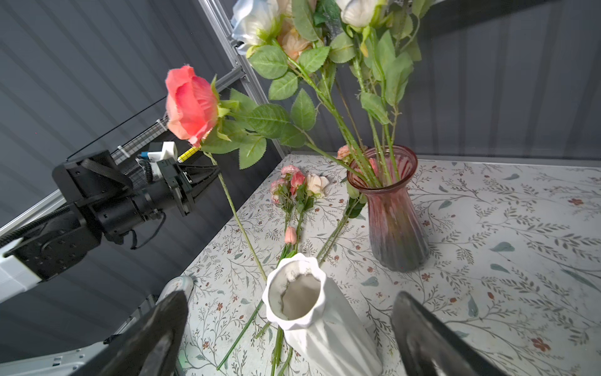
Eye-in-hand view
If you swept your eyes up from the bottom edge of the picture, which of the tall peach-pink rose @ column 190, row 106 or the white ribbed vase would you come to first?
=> The white ribbed vase.
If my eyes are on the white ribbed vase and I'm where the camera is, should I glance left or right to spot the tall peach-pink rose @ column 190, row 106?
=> Left.
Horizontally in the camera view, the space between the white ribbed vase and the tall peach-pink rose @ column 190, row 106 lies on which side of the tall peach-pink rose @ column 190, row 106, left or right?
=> Right.
